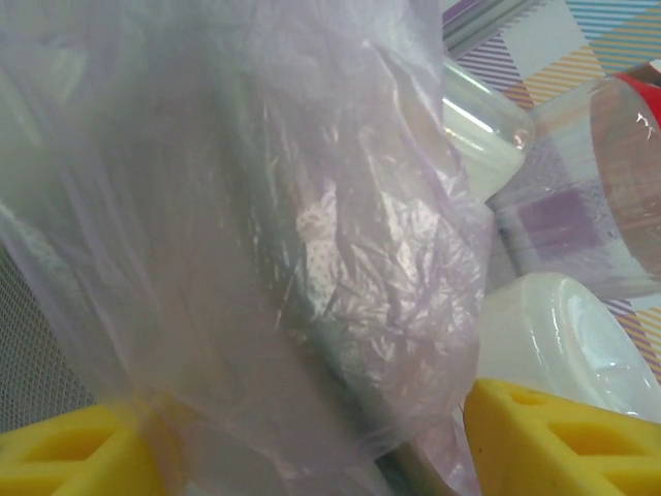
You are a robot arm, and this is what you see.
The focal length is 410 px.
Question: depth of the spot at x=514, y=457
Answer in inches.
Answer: 2.8 in.

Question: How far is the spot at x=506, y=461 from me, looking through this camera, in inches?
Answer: 2.9 in.

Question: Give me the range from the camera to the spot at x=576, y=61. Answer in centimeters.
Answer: 55.5 cm.

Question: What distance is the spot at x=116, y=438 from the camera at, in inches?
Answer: 2.6 in.

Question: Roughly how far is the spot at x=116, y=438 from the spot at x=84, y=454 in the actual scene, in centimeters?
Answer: 1.1 cm.

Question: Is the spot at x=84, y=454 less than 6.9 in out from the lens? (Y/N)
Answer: Y.

